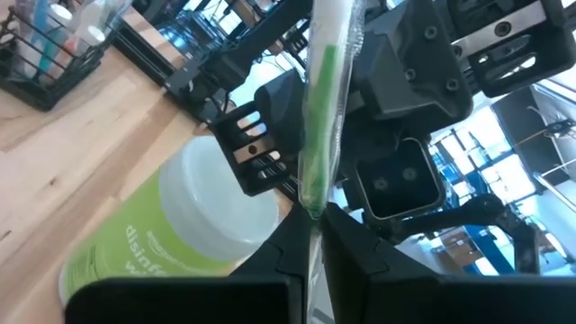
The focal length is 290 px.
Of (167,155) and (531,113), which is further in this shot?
(531,113)

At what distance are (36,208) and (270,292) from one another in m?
0.39

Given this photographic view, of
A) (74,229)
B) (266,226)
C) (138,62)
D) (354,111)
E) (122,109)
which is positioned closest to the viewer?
(354,111)

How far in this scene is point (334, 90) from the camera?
0.09 m

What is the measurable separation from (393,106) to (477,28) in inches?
3.27

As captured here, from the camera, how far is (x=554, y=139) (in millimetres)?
4262

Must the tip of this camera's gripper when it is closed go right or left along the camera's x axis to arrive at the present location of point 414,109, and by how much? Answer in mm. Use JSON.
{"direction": "right", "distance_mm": 42}

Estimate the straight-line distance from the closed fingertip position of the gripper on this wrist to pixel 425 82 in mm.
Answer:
83

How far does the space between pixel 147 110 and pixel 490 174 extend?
536.0 centimetres

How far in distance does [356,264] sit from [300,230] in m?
0.02

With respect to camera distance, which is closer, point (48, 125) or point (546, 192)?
point (48, 125)

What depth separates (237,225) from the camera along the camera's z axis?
22.0 centimetres

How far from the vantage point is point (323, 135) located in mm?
94

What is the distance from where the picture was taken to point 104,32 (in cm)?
39.0

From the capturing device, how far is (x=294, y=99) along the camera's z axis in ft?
0.44

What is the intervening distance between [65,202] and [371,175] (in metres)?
0.35

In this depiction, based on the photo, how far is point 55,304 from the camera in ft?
0.91

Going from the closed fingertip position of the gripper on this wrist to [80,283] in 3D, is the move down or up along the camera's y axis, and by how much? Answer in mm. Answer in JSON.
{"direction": "down", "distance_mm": 89}

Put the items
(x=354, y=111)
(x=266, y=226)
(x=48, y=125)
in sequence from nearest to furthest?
(x=354, y=111) < (x=266, y=226) < (x=48, y=125)

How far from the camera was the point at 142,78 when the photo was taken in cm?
57.4

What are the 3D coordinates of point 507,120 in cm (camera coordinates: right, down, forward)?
(331.9, -68.2, 440.6)

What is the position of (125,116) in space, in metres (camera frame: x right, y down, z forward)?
(-0.274, -0.081, 0.484)

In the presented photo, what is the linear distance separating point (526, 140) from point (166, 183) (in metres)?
5.58

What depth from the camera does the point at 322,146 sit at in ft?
0.31

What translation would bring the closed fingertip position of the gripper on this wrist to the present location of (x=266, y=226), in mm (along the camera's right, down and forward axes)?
(-30, 33, 137)

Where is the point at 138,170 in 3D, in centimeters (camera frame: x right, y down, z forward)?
(-23.2, 0.9, 44.3)

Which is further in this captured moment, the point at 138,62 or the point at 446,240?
the point at 446,240
